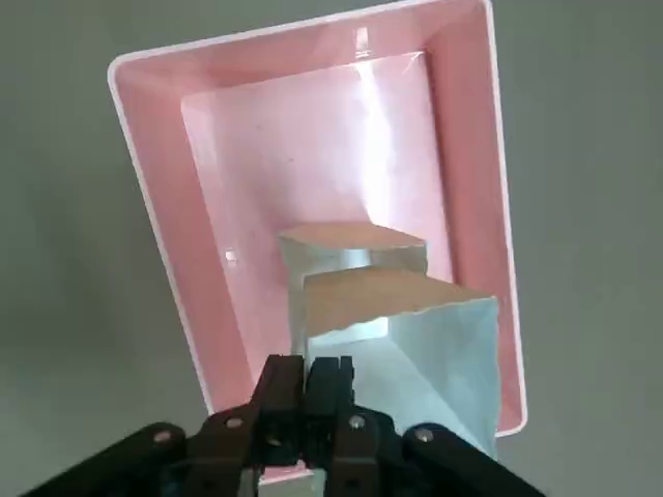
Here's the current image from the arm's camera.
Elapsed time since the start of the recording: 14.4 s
Question: Can you measure the pink tray located at x=154, y=207 to pixel x=82, y=230? Measure in cm. Reply in plain English.
Answer: distance from the pink tray located at x=154, y=207 to pixel x=82, y=230 is roughly 14.8 cm

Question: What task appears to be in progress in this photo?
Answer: Brown and white paper containers appear to be being handled over a pink tray.

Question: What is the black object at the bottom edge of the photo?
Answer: A mechanical gripper

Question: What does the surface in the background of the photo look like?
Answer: It is a plain, grey-green surface.

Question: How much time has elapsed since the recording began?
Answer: The elapsed time is 14.4 seconds.

Question: Need depth of the pink tray located at x=154, y=207 from the camera. Measure in cm. Reply in plain English.
Answer: Seen from the camera, the pink tray located at x=154, y=207 lies at a depth of 26.4 cm.

Question: Which is closer: pixel x=333, y=376, pixel x=82, y=230? Reply in plain English.
Answer: Looking at pixel x=333, y=376 and pixel x=82, y=230, what sits nearer the lens is pixel x=333, y=376.

